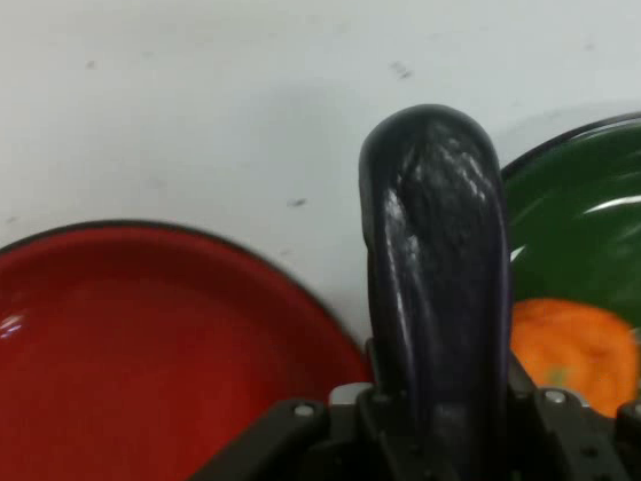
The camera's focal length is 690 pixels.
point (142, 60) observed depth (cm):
34.7
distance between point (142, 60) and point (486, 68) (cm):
16.6
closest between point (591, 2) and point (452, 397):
point (452, 397)
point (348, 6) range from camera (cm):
33.8
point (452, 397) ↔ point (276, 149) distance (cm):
20.0
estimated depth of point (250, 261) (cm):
28.2
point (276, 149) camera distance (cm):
33.0
